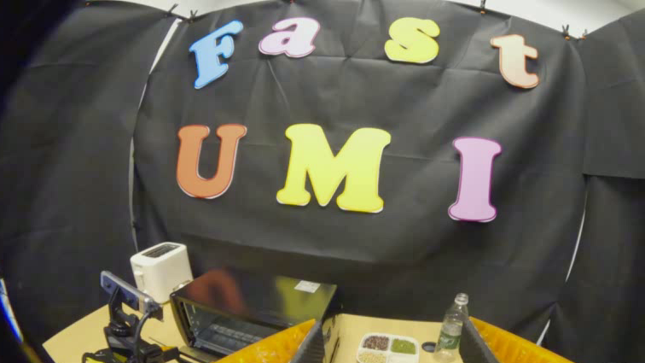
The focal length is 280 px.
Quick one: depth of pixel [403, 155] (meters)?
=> Roughly 0.850 meters.
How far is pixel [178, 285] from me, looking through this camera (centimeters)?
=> Roughly 80.6 centimeters.
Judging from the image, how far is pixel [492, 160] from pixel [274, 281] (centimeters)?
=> About 77.4 centimeters apart.
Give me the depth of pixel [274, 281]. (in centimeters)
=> Approximately 63.8 centimeters.
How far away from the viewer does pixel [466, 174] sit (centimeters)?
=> The camera is 78.4 centimeters from pixel [466, 174].
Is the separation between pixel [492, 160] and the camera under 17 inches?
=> no
